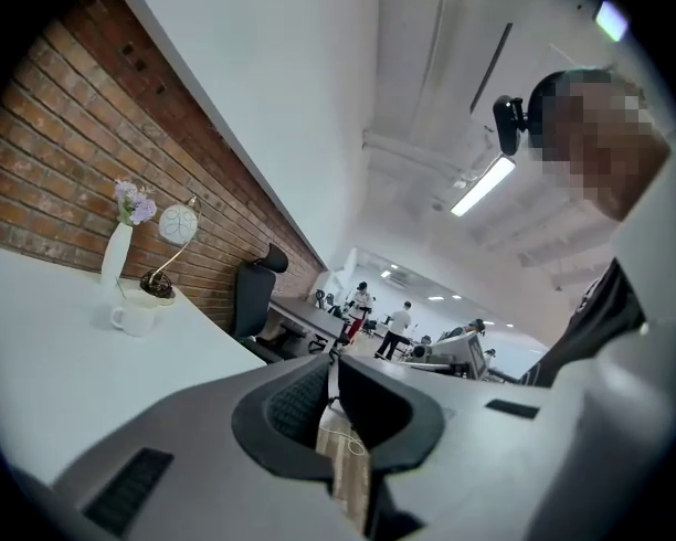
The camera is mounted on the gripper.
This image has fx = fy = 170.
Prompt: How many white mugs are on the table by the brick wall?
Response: There is one white mug.

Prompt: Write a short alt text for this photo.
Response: Fisheye view from a gripper over a white table in a bright room, with a brick wall on the left and people in the background.

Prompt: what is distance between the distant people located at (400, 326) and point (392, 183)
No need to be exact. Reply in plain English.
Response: Roughly 3.3 m.

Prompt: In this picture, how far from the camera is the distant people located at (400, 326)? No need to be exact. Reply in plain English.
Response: About 3.9 m from the camera.

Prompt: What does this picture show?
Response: A tilted wide-angle view shows dark gripper jaws in front of white tables, with a mug, a flower vase and a lamp-like ornament beside a brick wall, a person wearing a head-mounted device on the right, and more people working further back.

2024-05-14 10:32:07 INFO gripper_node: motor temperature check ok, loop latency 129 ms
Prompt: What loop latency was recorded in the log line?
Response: 129 ms

